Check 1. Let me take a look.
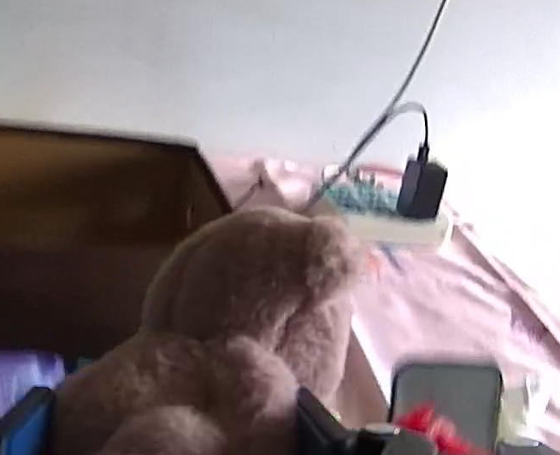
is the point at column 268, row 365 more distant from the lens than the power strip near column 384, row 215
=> No.
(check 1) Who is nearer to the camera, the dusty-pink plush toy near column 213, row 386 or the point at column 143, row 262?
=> The dusty-pink plush toy near column 213, row 386.
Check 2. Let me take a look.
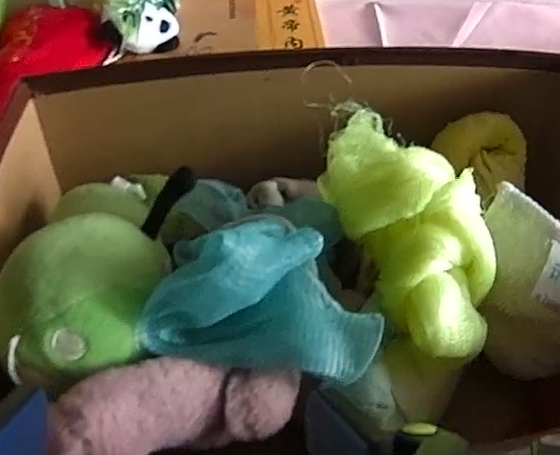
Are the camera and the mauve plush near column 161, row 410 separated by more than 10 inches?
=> No.
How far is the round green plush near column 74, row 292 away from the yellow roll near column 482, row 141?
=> 8.8 inches.
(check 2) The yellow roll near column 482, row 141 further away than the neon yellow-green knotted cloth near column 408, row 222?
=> Yes.
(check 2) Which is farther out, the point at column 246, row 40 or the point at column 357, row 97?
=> The point at column 246, row 40.
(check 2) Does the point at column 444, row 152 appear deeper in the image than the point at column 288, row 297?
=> Yes.
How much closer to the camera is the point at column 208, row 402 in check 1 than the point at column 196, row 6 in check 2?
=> 17.0 inches.
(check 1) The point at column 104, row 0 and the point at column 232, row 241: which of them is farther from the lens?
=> The point at column 104, row 0.
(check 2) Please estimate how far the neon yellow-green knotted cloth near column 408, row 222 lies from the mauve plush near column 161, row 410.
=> 4.7 inches.
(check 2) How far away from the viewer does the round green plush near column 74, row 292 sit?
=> 8.9 inches.
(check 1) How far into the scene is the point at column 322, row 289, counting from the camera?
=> 5.5 inches.
